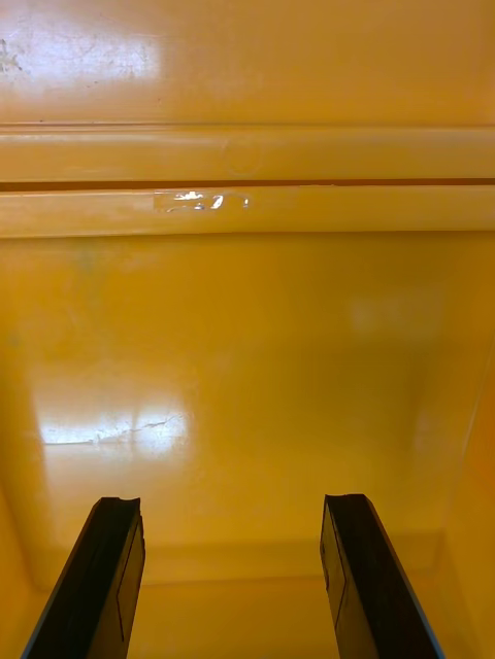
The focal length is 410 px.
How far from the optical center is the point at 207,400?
0.782 ft

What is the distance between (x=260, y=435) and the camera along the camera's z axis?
0.25 meters

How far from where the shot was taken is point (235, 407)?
0.790 feet

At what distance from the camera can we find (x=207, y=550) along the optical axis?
0.29 m

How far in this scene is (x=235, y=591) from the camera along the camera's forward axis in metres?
0.30

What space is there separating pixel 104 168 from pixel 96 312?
10.3 centimetres

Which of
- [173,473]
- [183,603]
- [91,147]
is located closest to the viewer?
[91,147]

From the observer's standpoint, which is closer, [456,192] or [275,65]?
[456,192]

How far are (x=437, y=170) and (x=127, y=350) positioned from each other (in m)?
0.17

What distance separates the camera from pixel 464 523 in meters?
0.27

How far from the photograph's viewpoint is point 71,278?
0.21 meters

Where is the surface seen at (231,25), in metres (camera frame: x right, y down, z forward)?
(-0.003, -0.124, 0.168)

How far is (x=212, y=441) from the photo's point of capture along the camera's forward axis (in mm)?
250

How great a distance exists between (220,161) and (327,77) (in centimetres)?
8.7

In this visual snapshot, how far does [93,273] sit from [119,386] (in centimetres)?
6.8

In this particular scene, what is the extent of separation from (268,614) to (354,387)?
185 mm

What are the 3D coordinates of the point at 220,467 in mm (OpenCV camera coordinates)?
(-11, 95, 259)

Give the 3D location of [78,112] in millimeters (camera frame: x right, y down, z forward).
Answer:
(-71, -92, 179)

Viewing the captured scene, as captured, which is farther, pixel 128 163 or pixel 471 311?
pixel 471 311

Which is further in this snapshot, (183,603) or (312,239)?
(183,603)

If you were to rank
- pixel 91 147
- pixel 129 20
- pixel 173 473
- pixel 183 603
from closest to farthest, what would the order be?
pixel 91 147
pixel 129 20
pixel 173 473
pixel 183 603

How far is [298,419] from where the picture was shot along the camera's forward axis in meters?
0.25

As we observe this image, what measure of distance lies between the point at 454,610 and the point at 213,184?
0.32 meters
